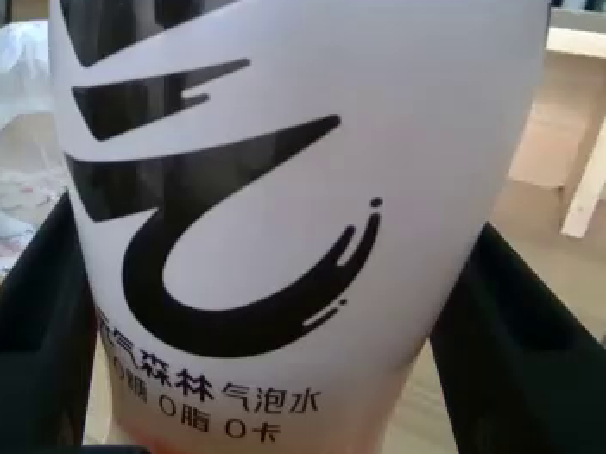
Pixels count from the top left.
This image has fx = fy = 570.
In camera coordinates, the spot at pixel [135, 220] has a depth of 72 mm.
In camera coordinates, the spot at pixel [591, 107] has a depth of 571 mm.
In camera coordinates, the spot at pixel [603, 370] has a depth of 82 mm.
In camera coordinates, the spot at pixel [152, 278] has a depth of 76 mm.
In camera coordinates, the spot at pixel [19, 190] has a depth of 512 mm.
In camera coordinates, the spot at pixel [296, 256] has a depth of 72 mm.
